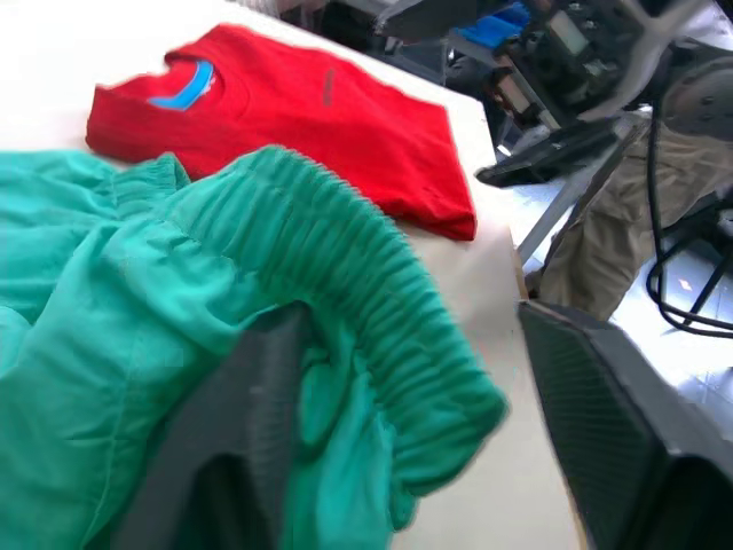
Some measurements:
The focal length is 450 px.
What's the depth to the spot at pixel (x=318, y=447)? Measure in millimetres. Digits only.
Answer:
94
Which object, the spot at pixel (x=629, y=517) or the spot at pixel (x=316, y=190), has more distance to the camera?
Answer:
spot at pixel (x=316, y=190)
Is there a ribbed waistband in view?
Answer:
Yep.
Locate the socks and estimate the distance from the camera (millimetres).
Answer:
No socks in view.
